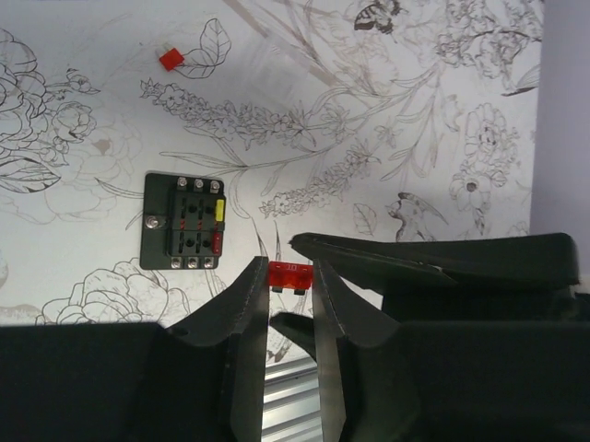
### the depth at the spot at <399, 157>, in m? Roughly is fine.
From where the picture was taken, the spot at <399, 157> is about 0.46 m away.

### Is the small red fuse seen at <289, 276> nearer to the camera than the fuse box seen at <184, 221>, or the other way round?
In the depth comparison of the fuse box seen at <184, 221> and the small red fuse seen at <289, 276>, the closer one is the small red fuse.

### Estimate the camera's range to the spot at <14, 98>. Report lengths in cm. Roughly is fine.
The depth of the spot at <14, 98> is 27 cm.

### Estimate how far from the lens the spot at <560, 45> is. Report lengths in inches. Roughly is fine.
The estimated depth of the spot at <560, 45> from the camera is 23 in.

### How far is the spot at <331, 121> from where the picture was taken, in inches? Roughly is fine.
Along the camera's viewing axis, the spot at <331, 121> is 16 in out.

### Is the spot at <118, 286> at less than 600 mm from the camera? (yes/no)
Yes.

